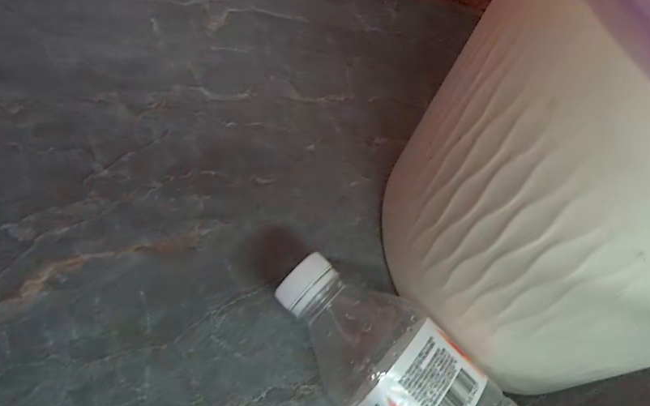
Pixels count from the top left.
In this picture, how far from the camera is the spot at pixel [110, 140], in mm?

Roughly 373 millimeters.

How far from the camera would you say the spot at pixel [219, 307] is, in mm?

Roughly 346 millimeters.

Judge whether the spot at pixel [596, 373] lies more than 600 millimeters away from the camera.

No.

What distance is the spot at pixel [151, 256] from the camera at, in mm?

Roughly 349 millimeters.

